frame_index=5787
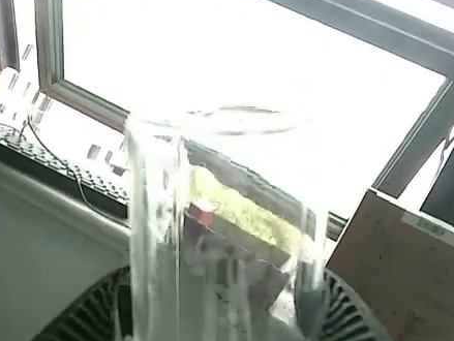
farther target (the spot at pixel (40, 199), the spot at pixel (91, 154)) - The spot at pixel (91, 154).
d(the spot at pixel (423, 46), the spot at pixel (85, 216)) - 54.3 cm.
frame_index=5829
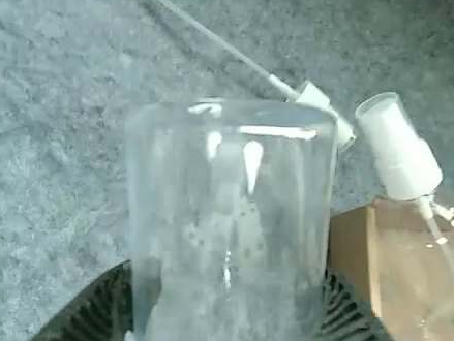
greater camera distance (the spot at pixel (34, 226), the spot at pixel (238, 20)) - The spot at pixel (238, 20).
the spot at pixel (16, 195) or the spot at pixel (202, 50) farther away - The spot at pixel (202, 50).
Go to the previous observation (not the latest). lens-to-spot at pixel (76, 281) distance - 62.3 cm.
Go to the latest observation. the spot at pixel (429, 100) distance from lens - 30.2 cm.
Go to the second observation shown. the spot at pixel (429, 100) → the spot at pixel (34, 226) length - 24.5 cm.
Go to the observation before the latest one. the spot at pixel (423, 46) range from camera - 70.8 cm.
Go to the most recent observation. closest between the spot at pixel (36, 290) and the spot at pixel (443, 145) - The spot at pixel (36, 290).
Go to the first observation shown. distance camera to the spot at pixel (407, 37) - 71.1 cm.
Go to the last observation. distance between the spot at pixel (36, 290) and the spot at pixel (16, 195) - 4.6 cm.
